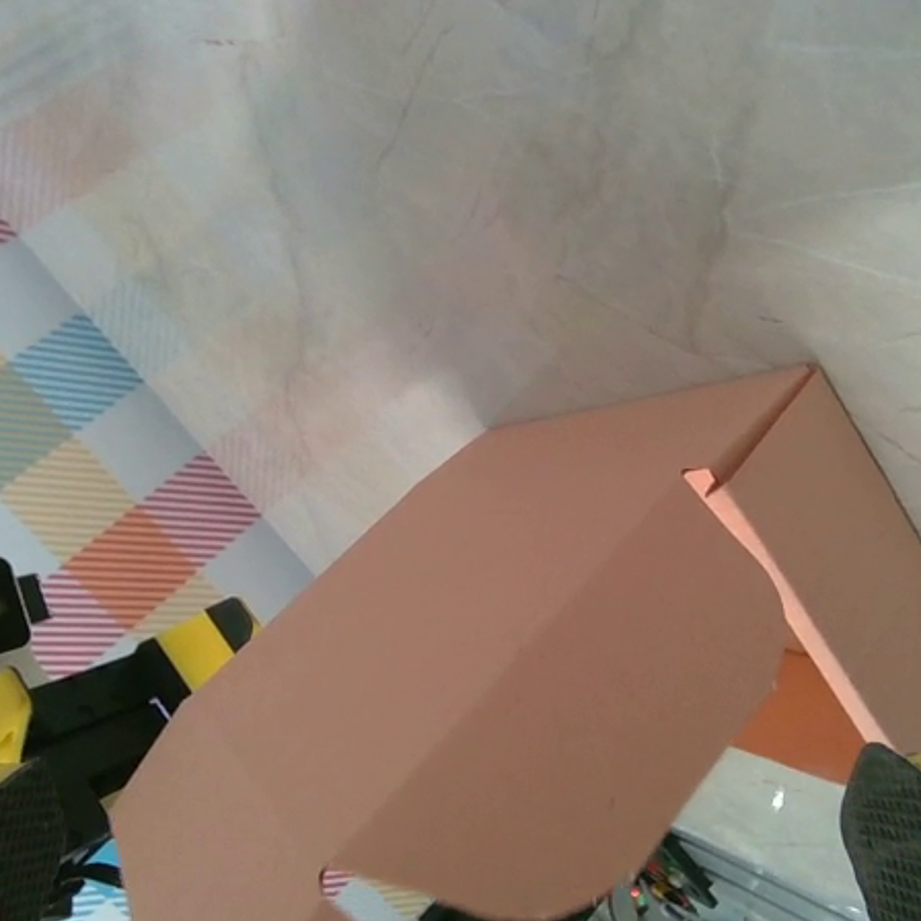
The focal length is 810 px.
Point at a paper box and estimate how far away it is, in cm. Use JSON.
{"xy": [498, 697], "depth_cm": 14.0}
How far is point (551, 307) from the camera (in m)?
0.227
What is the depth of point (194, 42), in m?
0.268
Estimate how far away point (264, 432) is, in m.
0.552
